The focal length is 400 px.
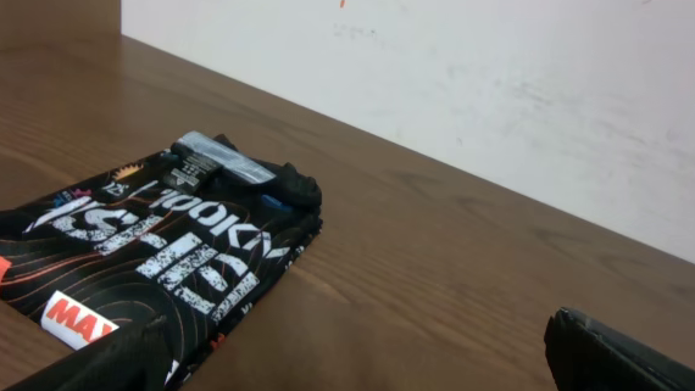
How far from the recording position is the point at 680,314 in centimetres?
45.9

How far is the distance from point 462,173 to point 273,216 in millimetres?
361

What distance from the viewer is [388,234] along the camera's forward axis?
0.423 metres

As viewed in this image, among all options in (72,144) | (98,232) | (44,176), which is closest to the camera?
(98,232)

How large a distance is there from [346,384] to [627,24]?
1.704ft

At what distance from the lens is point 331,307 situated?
0.320 metres

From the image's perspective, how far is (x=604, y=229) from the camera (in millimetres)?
590

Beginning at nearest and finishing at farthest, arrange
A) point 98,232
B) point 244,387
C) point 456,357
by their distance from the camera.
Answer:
point 244,387
point 98,232
point 456,357

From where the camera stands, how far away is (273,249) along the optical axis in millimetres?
311

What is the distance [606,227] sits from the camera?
58.8 centimetres

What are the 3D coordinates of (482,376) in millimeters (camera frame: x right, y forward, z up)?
(105, 306, -142)

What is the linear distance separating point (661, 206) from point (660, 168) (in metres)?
0.061

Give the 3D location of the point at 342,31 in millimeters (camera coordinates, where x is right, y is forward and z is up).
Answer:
(-8, 563, 236)

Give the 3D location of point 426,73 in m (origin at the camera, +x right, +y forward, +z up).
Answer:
(0.112, 0.556, 0.173)

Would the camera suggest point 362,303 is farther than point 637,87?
No

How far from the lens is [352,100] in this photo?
60.5 cm

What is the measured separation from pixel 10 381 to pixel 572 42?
0.614m

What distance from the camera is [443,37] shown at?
52.8 centimetres

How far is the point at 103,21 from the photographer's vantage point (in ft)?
2.057

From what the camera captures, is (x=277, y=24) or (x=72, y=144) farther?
(x=277, y=24)

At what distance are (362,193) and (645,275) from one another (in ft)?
1.301

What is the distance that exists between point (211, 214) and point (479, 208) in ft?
1.172
